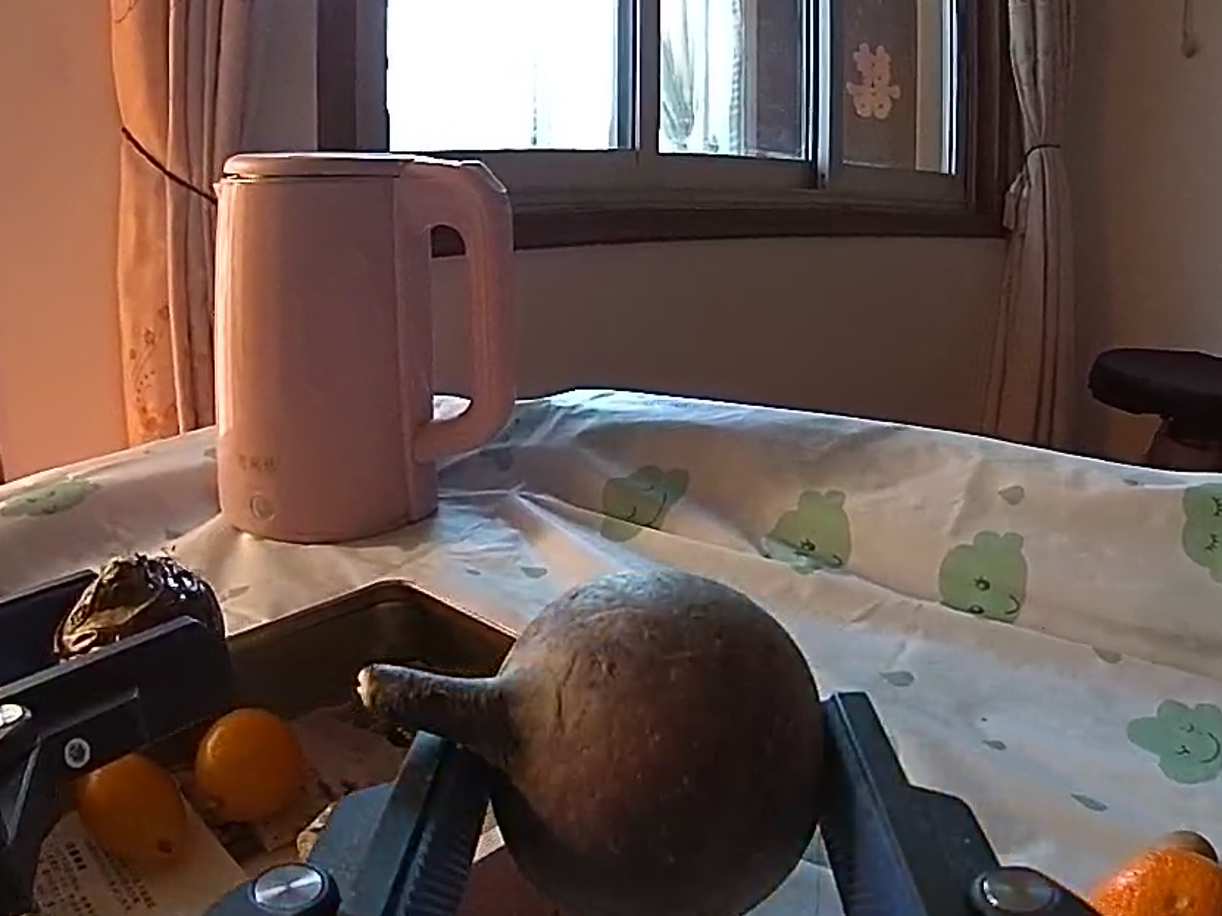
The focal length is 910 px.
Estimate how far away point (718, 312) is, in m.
1.67
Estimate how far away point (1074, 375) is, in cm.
229.4
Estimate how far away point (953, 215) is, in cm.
211.1
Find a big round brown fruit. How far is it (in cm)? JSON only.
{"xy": [655, 769], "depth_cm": 9.5}
